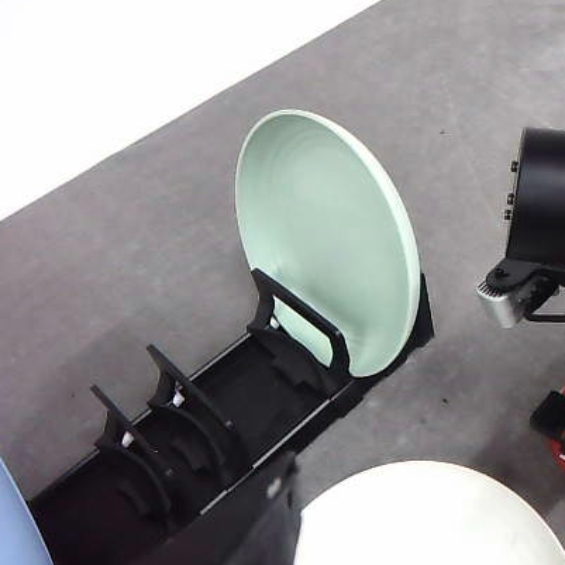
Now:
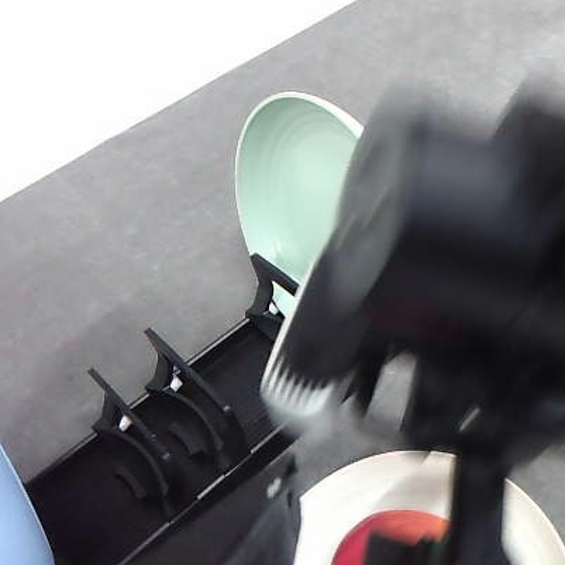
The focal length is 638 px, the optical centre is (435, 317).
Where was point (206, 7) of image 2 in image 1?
[206, 25]
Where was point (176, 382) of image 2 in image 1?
[178, 398]
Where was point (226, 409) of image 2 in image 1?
[227, 424]
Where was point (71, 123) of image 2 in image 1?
[72, 141]
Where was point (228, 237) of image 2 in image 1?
[229, 252]
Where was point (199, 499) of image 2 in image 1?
[201, 514]
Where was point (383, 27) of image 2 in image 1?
[382, 42]
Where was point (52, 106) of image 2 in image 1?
[54, 124]
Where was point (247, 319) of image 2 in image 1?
[248, 333]
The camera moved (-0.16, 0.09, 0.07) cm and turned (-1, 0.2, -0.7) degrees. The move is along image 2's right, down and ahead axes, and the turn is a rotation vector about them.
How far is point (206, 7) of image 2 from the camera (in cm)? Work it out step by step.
In image 1: (206, 25)
Lens distortion: small
Corrected for the turn = (206, 25) rotated by (1, -0.2, 0.7) degrees = (205, 8)
Shift in x = 205 − 206 = -1 px, too small to triangulate
Estimated depth ≈ 75.6 cm
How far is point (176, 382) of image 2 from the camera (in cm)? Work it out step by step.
In image 1: (178, 398)
Lens distortion: small
Corrected for the turn = (178, 398) rotated by (1, -0.2, 0.7) degrees = (175, 384)
Shift in y = 384 − 382 = 2 px, too small to triangulate
Estimated depth ≈ 48.6 cm
